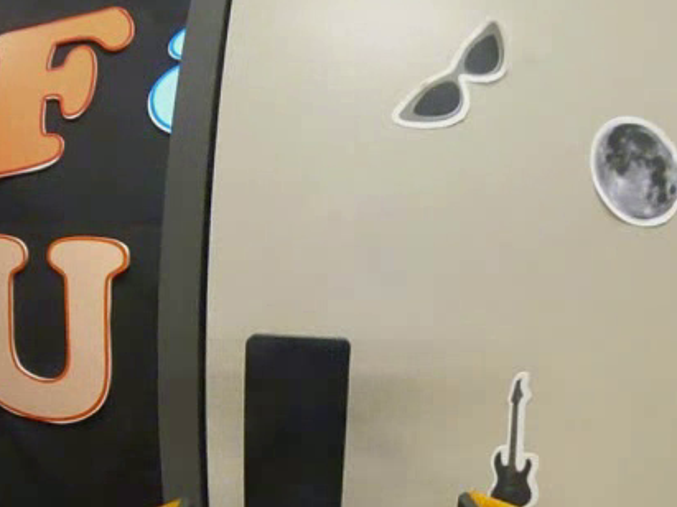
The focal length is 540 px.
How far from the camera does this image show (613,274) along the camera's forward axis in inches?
7.46

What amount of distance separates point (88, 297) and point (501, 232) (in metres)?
0.67

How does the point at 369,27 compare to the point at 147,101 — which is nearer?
the point at 369,27

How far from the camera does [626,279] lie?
0.19m

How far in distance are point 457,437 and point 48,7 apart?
0.96m

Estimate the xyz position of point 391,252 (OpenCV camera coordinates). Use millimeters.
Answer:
(19, 0, 189)

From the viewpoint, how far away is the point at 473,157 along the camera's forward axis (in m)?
0.19

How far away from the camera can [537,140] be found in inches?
7.61

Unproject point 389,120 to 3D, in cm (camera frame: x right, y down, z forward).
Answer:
(1.9, -5.6, 19.3)

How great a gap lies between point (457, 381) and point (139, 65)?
75.2cm

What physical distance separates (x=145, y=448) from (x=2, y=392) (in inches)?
10.19

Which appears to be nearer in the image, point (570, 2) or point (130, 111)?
point (570, 2)

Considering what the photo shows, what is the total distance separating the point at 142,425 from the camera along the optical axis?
69.2cm

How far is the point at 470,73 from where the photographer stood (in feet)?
0.64

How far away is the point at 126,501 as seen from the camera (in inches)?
26.83

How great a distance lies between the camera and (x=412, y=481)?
0.597 feet
